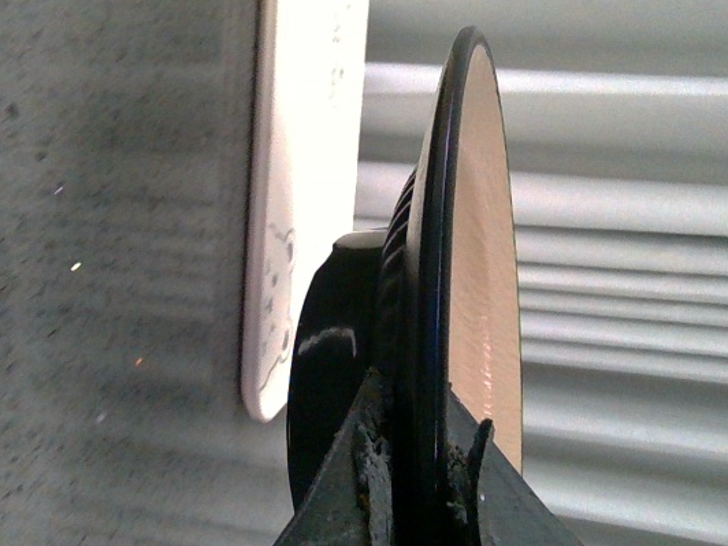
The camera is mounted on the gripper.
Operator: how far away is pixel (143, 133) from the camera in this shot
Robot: 20.8cm.
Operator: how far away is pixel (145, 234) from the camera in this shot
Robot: 21.5cm.
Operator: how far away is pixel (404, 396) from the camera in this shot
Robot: 8.2cm.
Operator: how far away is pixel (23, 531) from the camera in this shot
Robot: 16.1cm.
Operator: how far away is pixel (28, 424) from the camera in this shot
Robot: 15.9cm.
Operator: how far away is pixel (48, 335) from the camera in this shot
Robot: 16.5cm.
